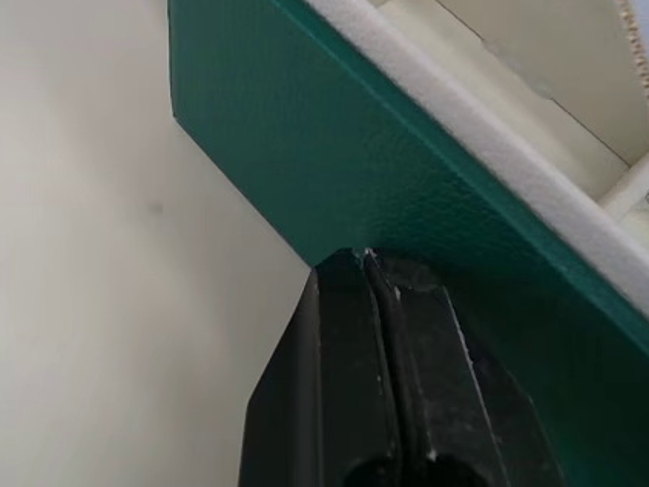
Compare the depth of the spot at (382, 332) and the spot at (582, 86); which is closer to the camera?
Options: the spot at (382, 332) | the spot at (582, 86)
the spot at (382, 332)

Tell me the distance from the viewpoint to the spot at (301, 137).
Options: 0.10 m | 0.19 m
0.10 m

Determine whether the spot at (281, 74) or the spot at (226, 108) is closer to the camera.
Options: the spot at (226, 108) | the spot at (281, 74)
the spot at (281, 74)

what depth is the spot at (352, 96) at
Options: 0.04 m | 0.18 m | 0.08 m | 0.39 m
0.08 m

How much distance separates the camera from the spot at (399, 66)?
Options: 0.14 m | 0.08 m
0.08 m

